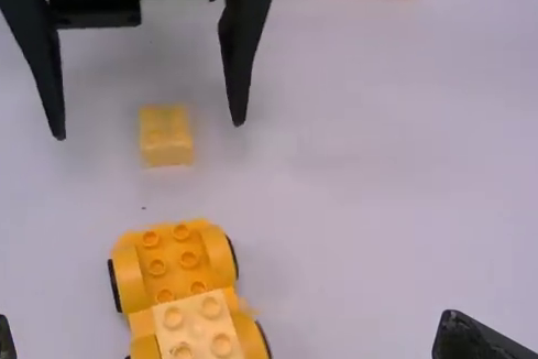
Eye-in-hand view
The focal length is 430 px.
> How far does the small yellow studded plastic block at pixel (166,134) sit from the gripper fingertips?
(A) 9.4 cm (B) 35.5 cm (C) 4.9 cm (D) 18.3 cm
(D) 18.3 cm
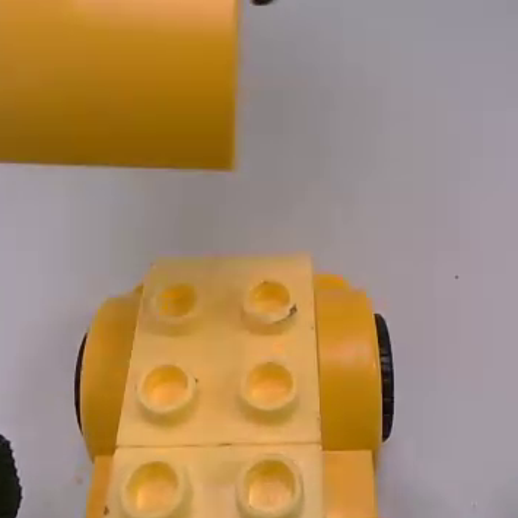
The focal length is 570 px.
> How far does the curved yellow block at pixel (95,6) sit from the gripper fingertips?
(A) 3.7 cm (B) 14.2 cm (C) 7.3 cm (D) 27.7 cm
(C) 7.3 cm
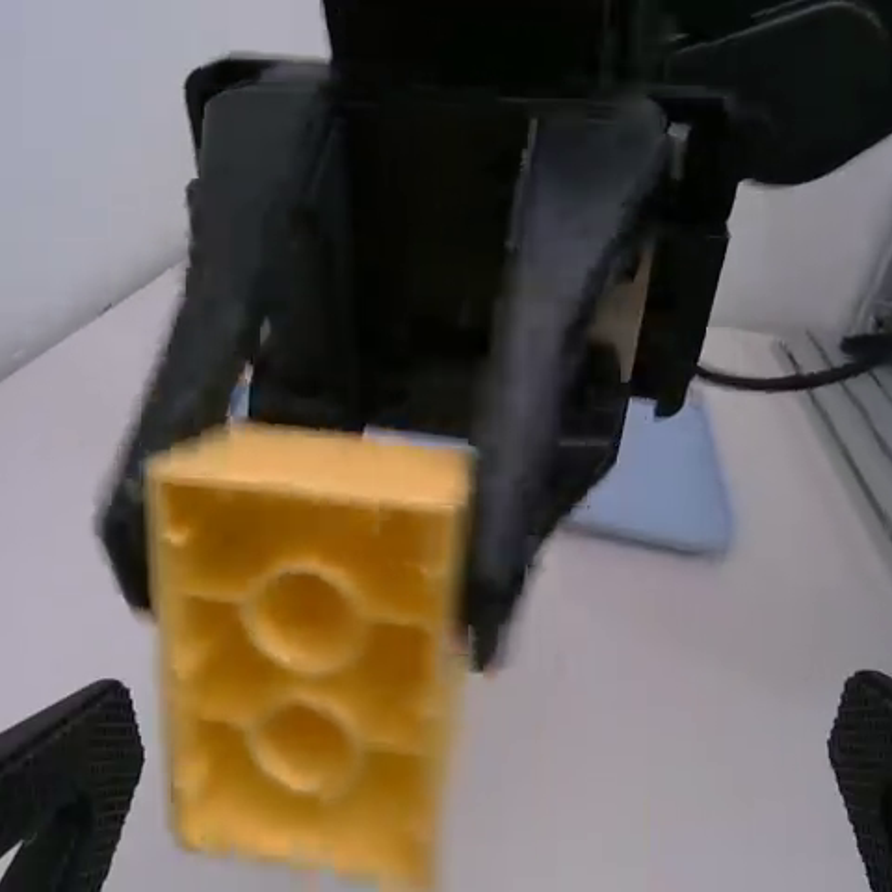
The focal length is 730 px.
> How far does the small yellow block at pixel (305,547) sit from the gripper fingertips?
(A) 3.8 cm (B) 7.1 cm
(A) 3.8 cm
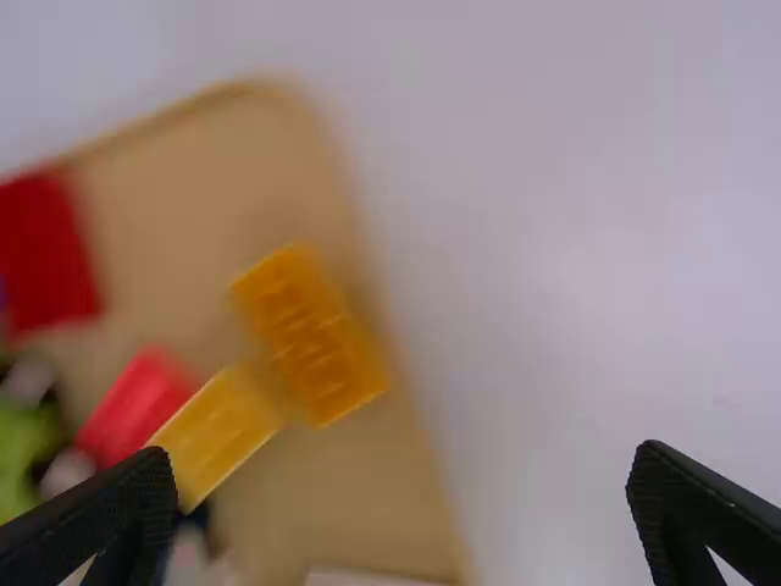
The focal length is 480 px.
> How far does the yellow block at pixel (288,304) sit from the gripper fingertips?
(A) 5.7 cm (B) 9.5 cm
(B) 9.5 cm
